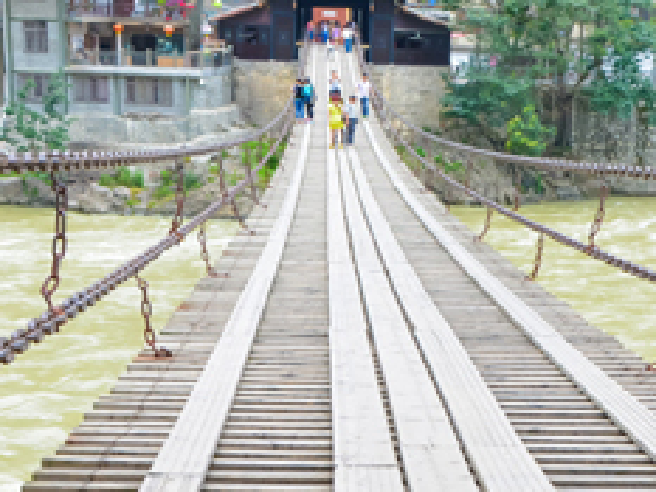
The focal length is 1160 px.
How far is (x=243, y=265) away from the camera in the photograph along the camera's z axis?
347 inches

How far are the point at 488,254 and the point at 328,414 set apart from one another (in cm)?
508

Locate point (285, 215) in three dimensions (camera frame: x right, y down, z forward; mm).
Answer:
(-418, -299, 11913)

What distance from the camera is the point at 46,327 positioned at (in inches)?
169

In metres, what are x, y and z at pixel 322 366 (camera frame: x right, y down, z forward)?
(-0.02, 0.62, 5.84)

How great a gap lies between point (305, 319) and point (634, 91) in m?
23.4

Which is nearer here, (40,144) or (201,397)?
(201,397)

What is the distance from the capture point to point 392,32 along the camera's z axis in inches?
1248

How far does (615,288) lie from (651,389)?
1386cm

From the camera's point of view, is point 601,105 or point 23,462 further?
point 601,105

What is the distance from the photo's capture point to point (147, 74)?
28.5 m

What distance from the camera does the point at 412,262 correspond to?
938cm

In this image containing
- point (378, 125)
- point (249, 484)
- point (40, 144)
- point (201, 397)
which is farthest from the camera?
point (40, 144)

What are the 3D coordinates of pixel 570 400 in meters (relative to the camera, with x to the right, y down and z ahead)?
(1.12, 0.72, 5.27)

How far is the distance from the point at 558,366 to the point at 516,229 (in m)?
19.5

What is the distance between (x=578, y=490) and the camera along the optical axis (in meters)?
3.99

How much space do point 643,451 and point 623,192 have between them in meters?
26.2

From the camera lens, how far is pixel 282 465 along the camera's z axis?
4229 millimetres

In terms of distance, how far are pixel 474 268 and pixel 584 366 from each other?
319cm

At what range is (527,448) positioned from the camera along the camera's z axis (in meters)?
4.46

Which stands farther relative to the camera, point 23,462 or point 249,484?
point 23,462

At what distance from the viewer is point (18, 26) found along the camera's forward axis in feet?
93.2

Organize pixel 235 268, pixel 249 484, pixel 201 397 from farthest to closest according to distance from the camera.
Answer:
1. pixel 235 268
2. pixel 201 397
3. pixel 249 484
